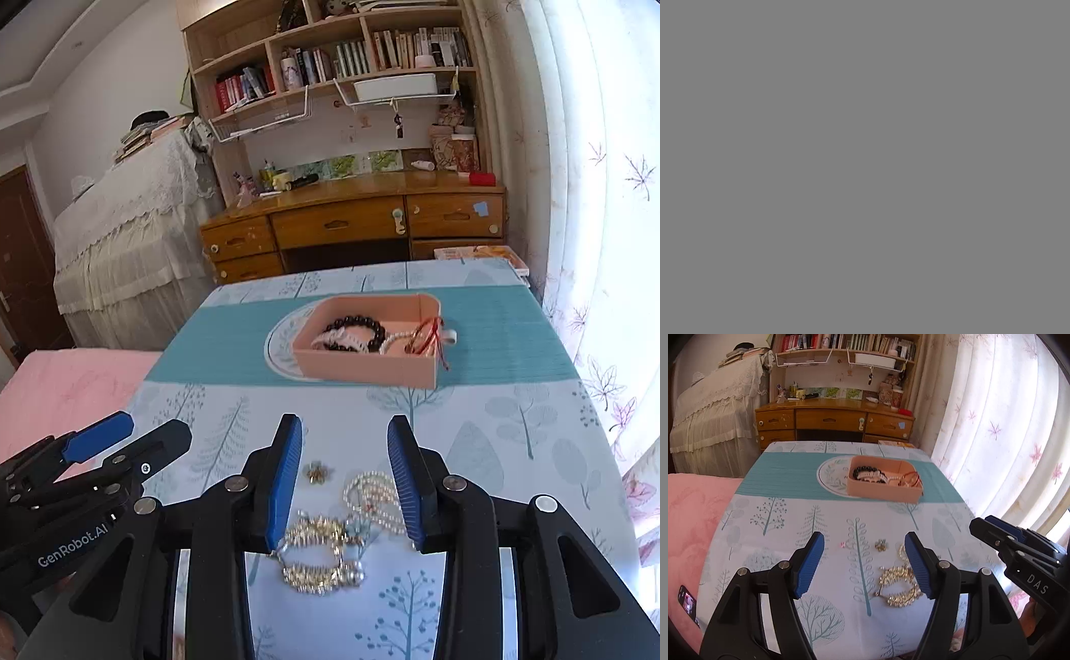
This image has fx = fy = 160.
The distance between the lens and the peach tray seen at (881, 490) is 35.0 centimeters.
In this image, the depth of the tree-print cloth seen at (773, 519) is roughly 27.5 centimeters.
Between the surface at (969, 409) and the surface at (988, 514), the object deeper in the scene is the surface at (969, 409).
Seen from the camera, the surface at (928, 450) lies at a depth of 92.3 centimeters.
